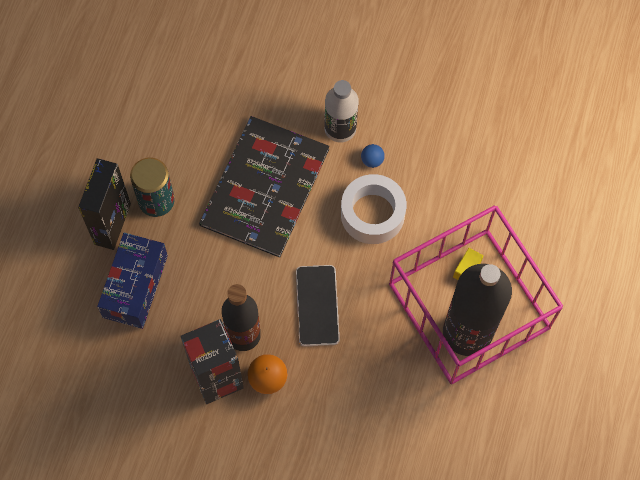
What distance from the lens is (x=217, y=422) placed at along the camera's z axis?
7.439 feet

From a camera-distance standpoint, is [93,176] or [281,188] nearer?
[93,176]

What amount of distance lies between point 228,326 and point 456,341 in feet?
1.275

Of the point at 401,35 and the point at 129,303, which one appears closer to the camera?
the point at 129,303

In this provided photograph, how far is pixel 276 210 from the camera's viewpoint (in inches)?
94.02

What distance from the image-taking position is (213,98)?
2.482 m

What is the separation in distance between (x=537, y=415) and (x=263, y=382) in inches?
18.57

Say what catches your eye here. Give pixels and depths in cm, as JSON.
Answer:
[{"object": "can", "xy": [152, 187], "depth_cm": 228.6}, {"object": "bottle", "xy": [241, 319], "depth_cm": 216.5}]

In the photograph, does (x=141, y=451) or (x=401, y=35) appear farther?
(x=401, y=35)

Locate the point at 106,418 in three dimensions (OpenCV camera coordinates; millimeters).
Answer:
(-363, 304, 2268)

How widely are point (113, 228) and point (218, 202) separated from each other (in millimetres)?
195

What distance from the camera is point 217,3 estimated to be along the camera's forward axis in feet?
8.374

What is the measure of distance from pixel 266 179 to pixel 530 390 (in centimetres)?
59.9

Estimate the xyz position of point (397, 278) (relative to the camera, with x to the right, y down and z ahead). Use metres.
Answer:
(0.137, 0.068, 2.351)

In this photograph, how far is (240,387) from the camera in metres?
2.272

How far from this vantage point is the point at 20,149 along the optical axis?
8.013 ft

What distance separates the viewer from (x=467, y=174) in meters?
2.431

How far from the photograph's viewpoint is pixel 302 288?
2.344m
